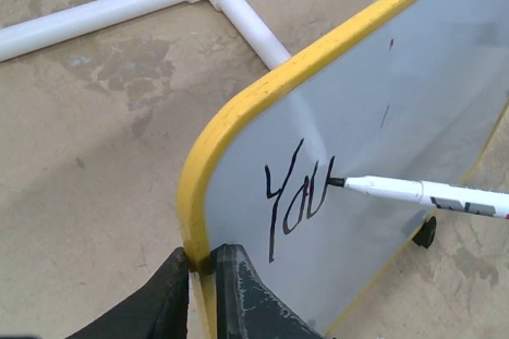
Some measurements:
Suppose the whiteboard @ x=380, y=106 and a cup placed at the exact middle of the image trade positions. Which way does the whiteboard @ x=380, y=106 travel, left or right?
left

To grab the whiteboard @ x=380, y=106, should the gripper move toward the right or left side of the image?
right

